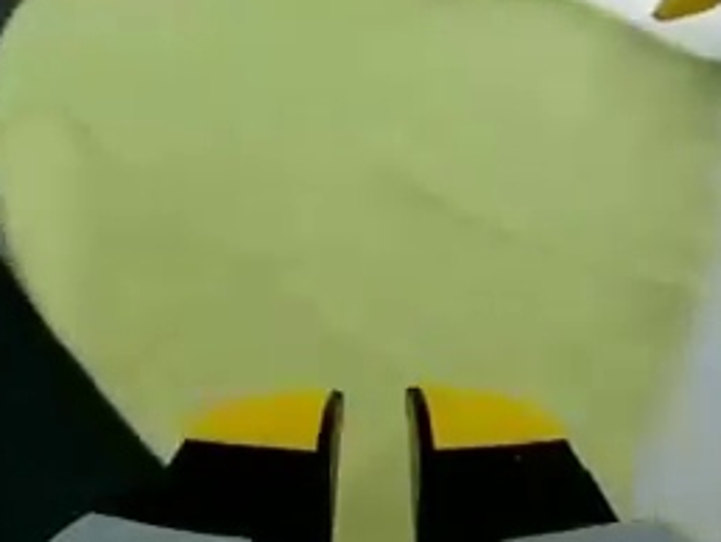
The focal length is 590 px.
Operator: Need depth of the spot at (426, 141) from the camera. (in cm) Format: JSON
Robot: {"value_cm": 25.5}
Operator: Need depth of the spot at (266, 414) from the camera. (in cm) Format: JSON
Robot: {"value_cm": 10.1}
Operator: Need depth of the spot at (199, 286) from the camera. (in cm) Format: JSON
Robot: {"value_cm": 20.2}
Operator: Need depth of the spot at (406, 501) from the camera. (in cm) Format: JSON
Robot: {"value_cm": 16.7}
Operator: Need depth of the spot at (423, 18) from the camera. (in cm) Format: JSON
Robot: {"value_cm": 31.3}
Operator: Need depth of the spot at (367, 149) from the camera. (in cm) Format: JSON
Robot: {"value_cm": 24.9}
